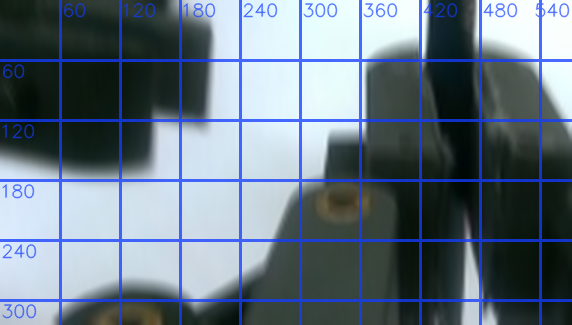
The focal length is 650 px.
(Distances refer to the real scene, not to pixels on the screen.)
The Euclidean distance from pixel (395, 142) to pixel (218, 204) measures 25.6 cm.
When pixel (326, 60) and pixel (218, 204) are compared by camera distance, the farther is pixel (326, 60).
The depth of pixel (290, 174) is 33.3 cm.
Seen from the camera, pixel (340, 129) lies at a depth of 35.0 cm.
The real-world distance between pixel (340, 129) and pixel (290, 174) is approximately 4.0 cm.
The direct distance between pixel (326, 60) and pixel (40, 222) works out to 18.4 cm.
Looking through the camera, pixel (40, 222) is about 36.5 cm away.
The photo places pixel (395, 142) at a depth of 8.2 cm.
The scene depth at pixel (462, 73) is 9.2 cm.
